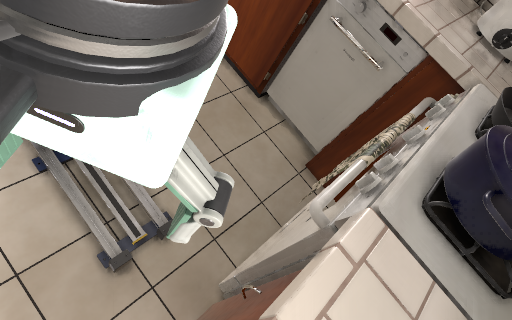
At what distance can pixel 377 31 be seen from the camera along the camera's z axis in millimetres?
1222

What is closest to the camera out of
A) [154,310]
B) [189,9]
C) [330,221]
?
[189,9]

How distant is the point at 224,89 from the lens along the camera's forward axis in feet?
5.89

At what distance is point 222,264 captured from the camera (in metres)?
1.31

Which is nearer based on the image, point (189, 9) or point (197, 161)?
point (189, 9)

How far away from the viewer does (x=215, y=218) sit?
0.496ft

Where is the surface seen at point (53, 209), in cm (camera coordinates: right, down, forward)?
(-74.1, 18.1, 115.6)

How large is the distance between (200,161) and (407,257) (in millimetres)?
486

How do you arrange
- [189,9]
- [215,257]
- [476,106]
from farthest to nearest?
[215,257], [476,106], [189,9]

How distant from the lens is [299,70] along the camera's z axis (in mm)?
1554

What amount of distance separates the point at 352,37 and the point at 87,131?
1321 mm

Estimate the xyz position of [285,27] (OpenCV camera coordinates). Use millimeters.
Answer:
(135, -605, 1442)

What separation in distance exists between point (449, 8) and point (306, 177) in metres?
0.97

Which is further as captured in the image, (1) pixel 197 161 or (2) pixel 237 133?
(2) pixel 237 133

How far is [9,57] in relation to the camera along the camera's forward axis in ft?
0.20

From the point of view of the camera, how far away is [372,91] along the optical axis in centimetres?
134.7

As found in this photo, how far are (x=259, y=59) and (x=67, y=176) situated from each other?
3.385 ft

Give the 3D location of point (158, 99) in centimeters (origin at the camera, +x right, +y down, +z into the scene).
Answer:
(-2.3, -1.4, 7.5)

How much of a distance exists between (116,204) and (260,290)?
74.6cm

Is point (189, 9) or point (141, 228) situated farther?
point (141, 228)

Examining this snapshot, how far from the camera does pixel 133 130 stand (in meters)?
0.09

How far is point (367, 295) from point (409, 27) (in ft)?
3.17

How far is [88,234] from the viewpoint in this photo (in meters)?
1.16
